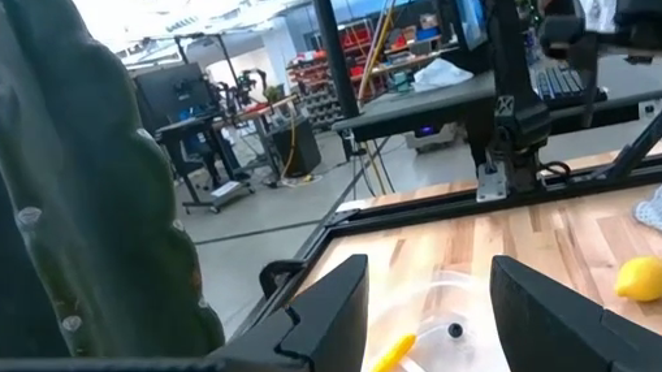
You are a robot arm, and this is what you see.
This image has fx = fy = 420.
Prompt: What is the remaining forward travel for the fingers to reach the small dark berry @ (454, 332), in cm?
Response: 27.7 cm

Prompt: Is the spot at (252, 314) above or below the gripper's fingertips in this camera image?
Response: Below

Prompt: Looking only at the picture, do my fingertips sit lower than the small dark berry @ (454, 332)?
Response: No

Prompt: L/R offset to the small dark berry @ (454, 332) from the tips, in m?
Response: Right: 0.055 m

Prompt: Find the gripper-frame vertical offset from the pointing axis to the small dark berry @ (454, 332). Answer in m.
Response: Down: 0.230 m

